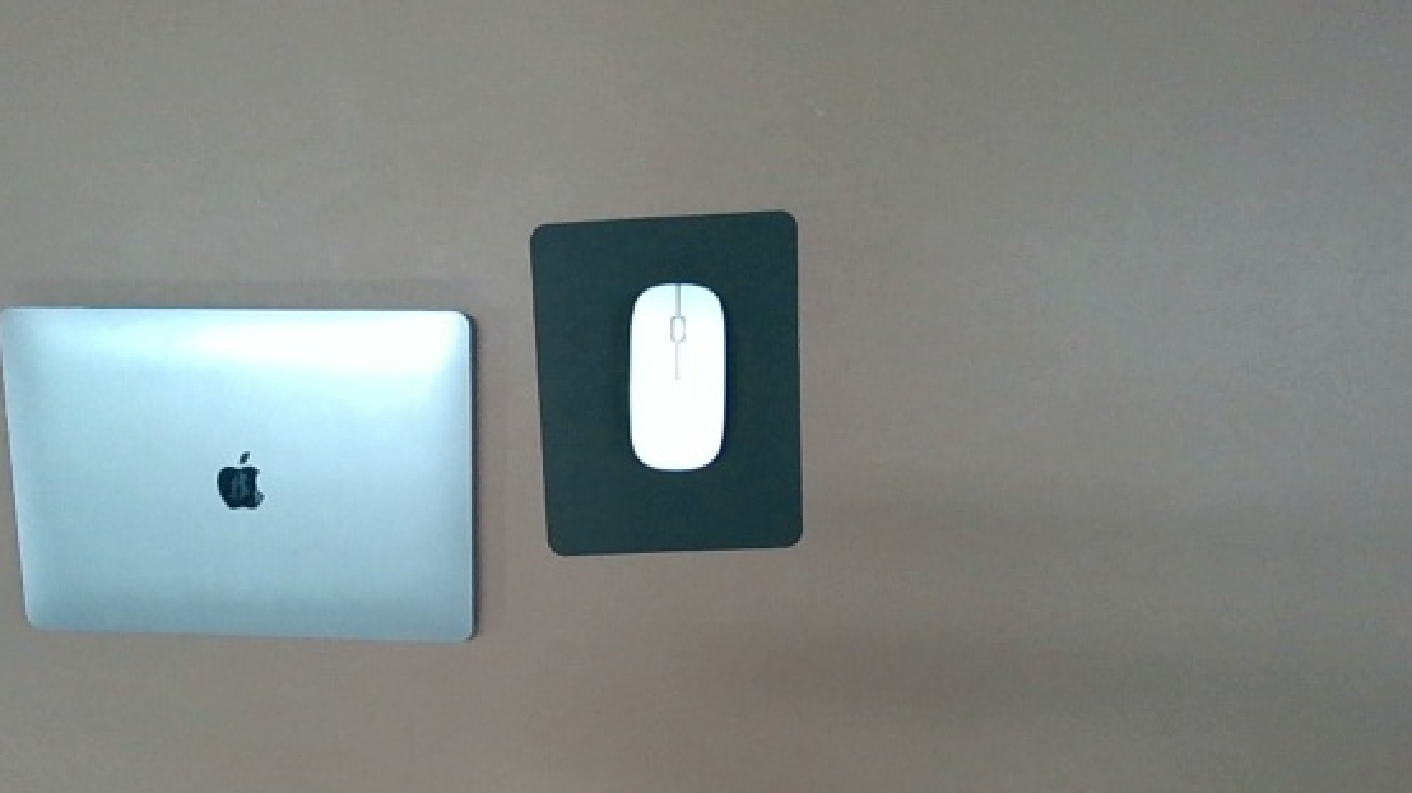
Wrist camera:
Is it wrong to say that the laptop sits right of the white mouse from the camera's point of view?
yes
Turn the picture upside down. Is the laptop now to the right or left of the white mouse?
right
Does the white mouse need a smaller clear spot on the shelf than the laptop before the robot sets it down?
yes
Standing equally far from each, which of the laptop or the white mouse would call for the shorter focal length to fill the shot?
the laptop
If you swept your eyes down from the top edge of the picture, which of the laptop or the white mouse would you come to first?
the white mouse
